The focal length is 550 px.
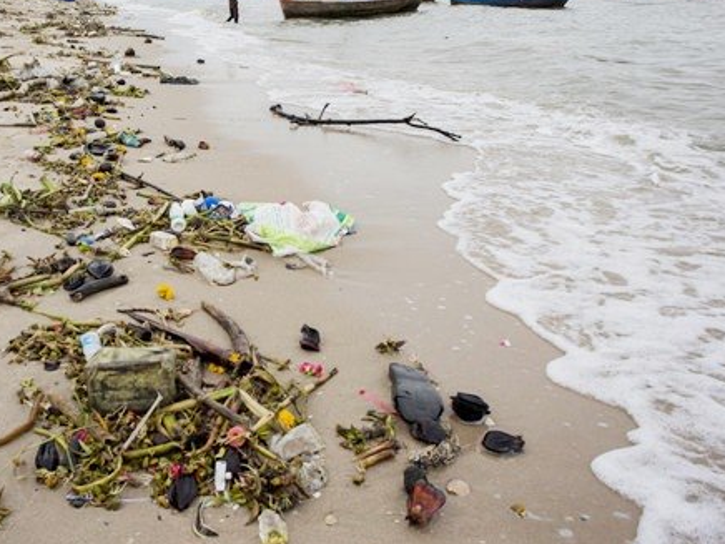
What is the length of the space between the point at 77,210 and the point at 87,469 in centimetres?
332

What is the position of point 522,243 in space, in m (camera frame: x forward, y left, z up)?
(5.82, -1.57, 0.31)

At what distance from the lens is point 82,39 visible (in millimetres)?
18362

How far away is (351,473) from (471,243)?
3294 millimetres

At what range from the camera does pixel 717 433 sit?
3.59m

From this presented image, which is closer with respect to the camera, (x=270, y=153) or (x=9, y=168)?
(x=9, y=168)

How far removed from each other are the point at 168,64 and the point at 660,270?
46.9 ft

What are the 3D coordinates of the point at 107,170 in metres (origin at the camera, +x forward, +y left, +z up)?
(6.06, 3.03, 1.20)

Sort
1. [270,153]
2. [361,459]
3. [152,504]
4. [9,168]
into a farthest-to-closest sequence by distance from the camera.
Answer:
1. [270,153]
2. [9,168]
3. [361,459]
4. [152,504]

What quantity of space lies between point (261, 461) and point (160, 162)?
515 cm

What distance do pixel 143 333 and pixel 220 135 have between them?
5.57m

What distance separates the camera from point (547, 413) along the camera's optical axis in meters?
3.61

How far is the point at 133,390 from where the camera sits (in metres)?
2.81

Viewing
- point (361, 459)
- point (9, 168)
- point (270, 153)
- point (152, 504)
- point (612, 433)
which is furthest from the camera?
point (270, 153)

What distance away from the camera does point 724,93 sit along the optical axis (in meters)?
14.0

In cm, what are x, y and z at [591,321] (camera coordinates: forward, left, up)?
(458, -171, -36)

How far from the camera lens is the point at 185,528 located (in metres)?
2.43

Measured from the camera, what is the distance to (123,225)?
4.88 m

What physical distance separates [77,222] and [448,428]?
382 centimetres

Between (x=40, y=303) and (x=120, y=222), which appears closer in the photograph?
(x=40, y=303)

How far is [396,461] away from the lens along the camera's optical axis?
3.01 metres

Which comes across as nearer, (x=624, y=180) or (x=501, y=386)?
(x=501, y=386)

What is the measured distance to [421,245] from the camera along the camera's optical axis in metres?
5.55
